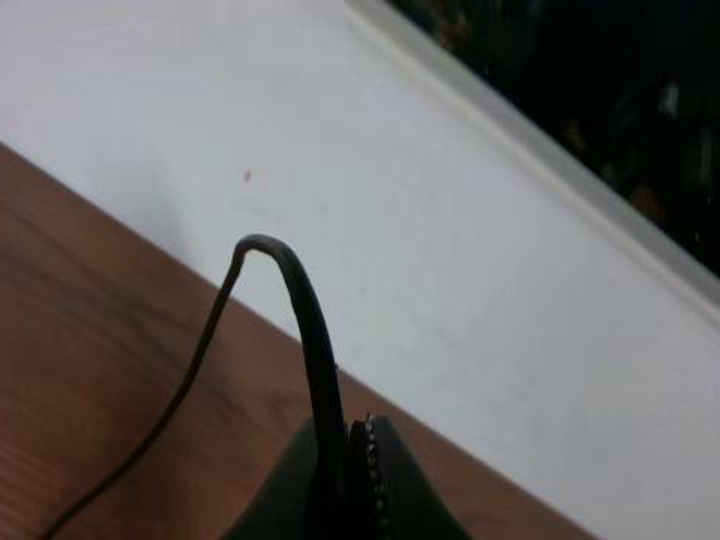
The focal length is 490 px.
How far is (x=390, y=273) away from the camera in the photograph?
54.9 centimetres

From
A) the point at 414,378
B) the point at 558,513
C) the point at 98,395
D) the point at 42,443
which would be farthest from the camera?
the point at 558,513

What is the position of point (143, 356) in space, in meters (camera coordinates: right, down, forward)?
(-0.228, 0.091, 0.505)

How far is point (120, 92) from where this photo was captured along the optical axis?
1.609 ft

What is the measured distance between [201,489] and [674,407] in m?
0.53

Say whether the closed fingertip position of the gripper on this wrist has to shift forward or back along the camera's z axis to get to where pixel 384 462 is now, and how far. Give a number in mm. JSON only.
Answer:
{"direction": "back", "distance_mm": 22}

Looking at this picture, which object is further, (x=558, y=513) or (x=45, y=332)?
(x=558, y=513)

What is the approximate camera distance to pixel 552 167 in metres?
0.45

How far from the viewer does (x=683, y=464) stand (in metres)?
0.62

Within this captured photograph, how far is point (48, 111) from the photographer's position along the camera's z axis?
1.711ft

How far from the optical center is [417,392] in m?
0.65

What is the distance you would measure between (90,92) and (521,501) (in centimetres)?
75.6

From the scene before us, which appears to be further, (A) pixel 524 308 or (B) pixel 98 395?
(A) pixel 524 308

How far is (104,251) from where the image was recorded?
553mm

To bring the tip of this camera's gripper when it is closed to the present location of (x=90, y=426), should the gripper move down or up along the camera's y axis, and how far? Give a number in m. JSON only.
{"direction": "down", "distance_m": 0.109}

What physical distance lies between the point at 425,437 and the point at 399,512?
64.5 cm

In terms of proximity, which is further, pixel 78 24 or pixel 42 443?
pixel 78 24

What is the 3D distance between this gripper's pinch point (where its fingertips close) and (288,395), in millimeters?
506

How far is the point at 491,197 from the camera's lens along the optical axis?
47.3 centimetres

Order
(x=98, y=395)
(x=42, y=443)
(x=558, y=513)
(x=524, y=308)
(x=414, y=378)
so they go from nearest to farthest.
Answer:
1. (x=42, y=443)
2. (x=98, y=395)
3. (x=524, y=308)
4. (x=414, y=378)
5. (x=558, y=513)

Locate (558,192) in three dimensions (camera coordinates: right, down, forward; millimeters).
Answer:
(185, -72, 458)

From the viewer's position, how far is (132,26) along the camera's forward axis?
45.0cm

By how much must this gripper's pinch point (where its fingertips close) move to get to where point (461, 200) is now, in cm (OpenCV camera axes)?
(10.2, -10.2, 38.6)

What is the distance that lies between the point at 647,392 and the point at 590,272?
18.7 cm

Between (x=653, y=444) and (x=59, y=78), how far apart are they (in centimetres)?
81.1

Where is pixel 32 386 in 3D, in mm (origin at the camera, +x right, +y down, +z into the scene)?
(-295, 105, 427)

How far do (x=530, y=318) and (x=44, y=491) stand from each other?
0.49m
